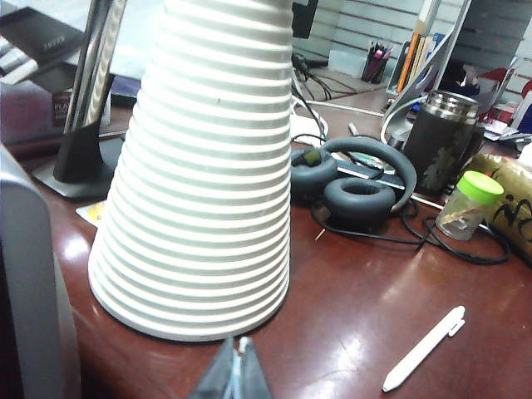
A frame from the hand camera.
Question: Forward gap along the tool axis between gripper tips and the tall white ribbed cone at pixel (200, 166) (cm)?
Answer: 15.4 cm

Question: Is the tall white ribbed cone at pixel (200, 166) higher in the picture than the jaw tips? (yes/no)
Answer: Yes

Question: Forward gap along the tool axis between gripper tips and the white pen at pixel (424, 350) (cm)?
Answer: 14.4 cm

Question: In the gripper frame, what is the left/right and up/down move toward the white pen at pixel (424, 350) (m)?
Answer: Right: 0.129 m, down: 0.172 m

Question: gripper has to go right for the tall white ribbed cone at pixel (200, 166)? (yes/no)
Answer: No

